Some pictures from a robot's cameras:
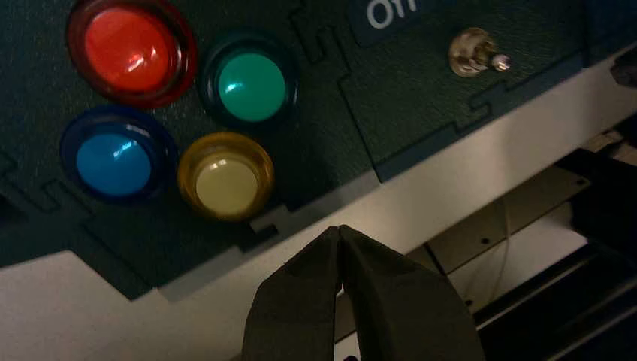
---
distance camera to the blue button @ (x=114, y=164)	9.9 cm
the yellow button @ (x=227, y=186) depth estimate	11.0 cm
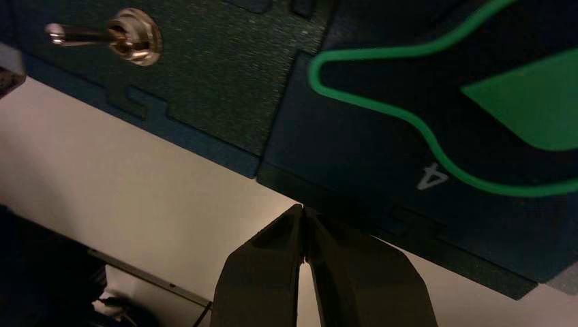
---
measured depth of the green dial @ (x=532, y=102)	7.3 cm
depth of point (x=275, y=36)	8.3 cm
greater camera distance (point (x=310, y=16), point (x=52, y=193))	point (x=52, y=193)
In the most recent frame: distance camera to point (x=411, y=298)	6.9 cm
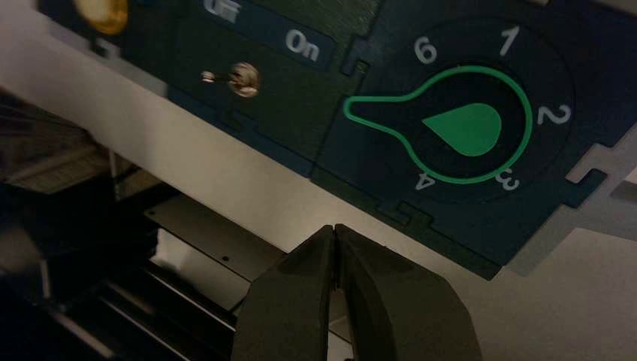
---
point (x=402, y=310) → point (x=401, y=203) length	8.6 cm
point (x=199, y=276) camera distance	49.4 cm
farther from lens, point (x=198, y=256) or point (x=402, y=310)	point (x=198, y=256)
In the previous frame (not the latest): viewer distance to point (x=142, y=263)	30.5 cm
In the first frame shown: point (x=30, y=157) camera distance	9.9 cm
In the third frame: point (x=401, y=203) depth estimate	15.2 cm
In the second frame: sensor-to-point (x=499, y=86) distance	7.3 cm
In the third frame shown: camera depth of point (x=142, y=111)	31.7 cm
